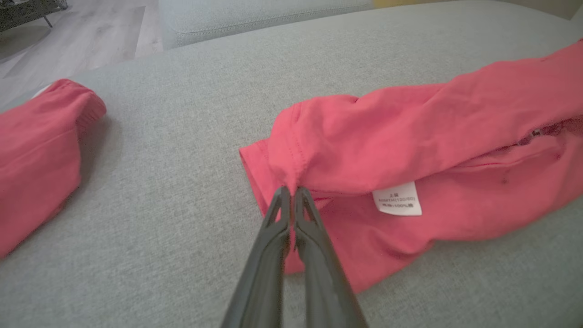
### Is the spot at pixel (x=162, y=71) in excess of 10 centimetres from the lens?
yep

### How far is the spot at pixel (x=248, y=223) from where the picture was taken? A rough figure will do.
Roughly 14 centimetres from the viewpoint.

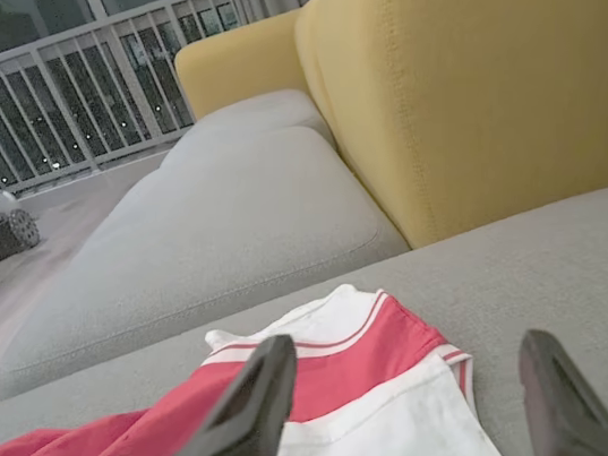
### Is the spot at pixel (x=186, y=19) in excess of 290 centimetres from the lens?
yep

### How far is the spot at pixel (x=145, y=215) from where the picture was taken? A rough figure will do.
Roughly 114 centimetres from the viewpoint.

